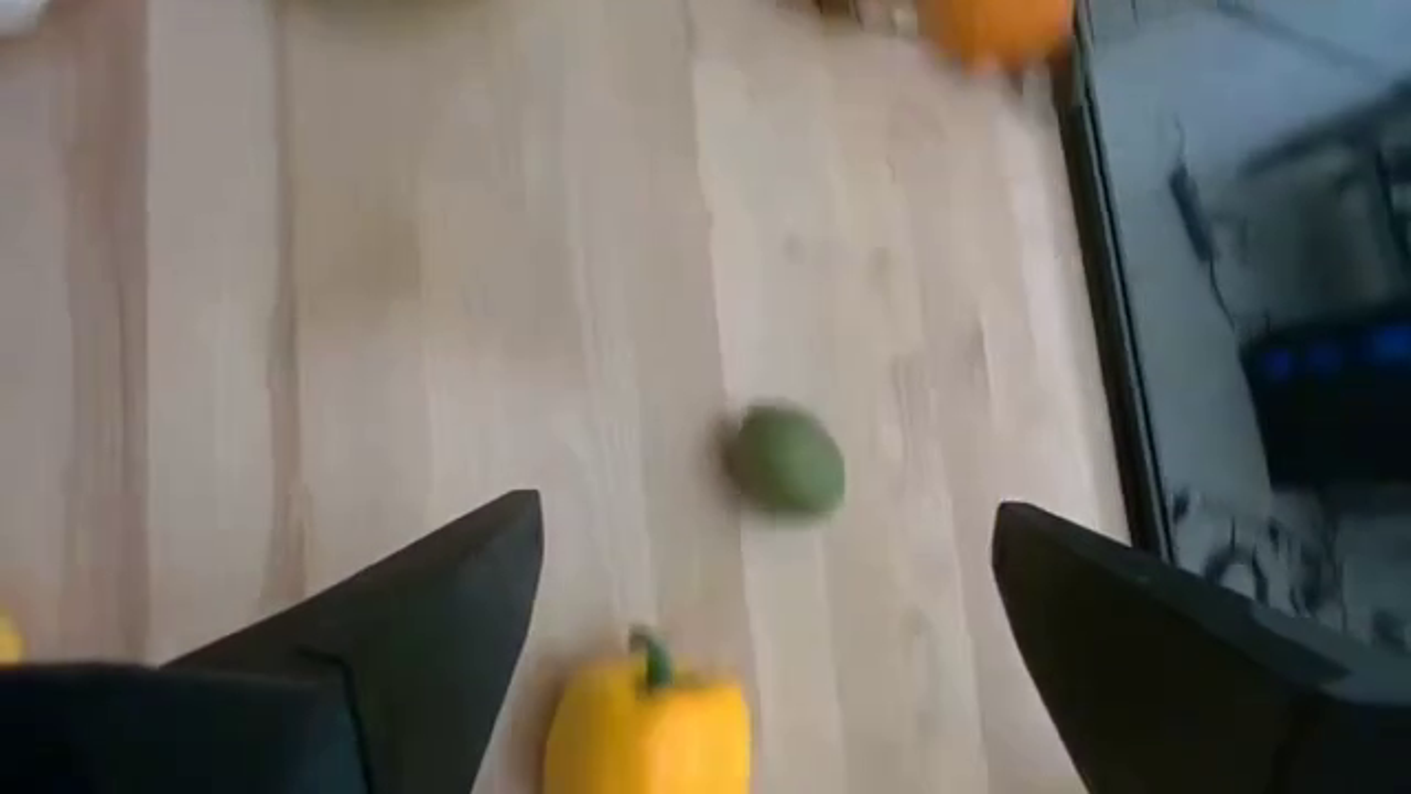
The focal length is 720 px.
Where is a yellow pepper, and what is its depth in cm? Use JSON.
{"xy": [647, 724], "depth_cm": 24.9}
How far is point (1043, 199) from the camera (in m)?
0.498
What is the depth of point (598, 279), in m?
0.338
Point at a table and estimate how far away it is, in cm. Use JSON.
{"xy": [397, 331], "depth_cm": 29.4}
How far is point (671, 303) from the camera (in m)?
0.354
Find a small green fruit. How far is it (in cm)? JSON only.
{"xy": [785, 462], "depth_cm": 32.4}
